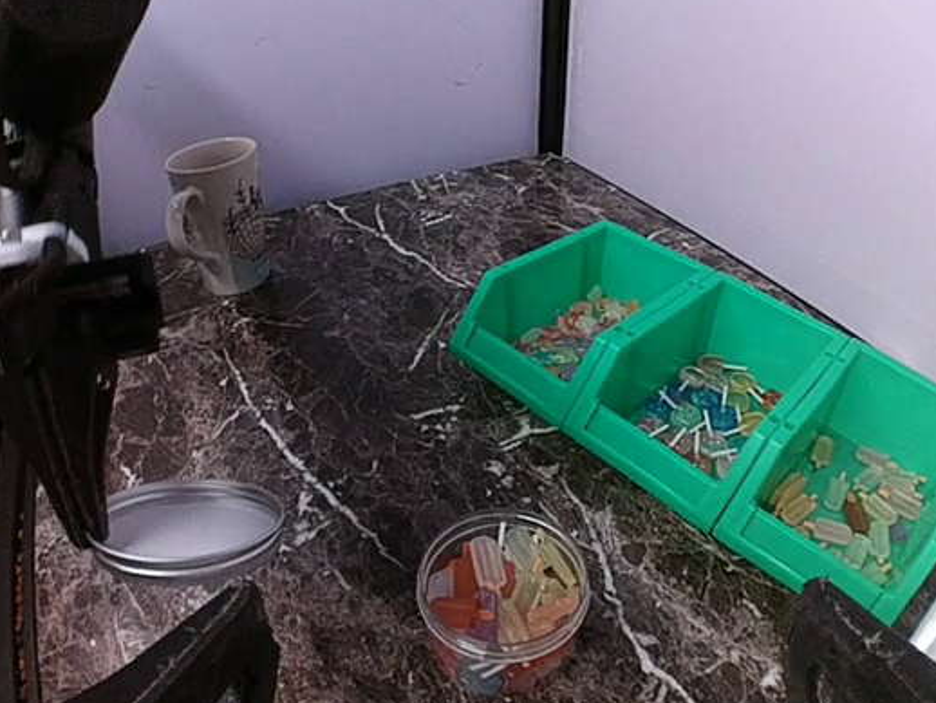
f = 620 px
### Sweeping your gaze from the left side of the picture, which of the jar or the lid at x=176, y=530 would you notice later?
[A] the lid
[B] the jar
[B]

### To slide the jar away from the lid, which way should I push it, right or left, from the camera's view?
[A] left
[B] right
[B]

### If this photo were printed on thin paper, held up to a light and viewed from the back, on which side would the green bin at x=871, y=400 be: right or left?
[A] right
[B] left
[B]

